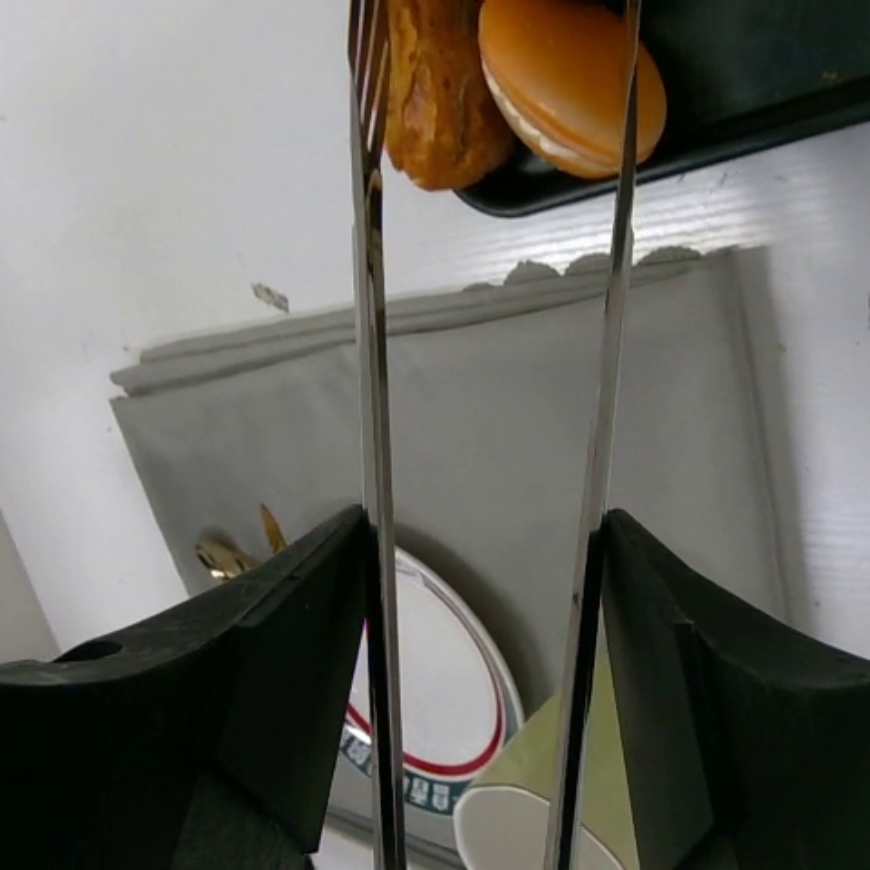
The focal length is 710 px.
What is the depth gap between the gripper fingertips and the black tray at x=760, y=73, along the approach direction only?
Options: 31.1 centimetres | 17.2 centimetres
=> 17.2 centimetres
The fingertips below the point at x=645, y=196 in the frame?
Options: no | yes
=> yes
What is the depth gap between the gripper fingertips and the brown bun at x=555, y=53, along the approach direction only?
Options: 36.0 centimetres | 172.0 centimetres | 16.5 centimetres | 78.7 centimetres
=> 16.5 centimetres
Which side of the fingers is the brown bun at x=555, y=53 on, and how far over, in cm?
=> Right by 1.9 centimetres
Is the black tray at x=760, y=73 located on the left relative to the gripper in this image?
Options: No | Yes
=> No
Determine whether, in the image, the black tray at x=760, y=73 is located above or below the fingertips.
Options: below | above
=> above
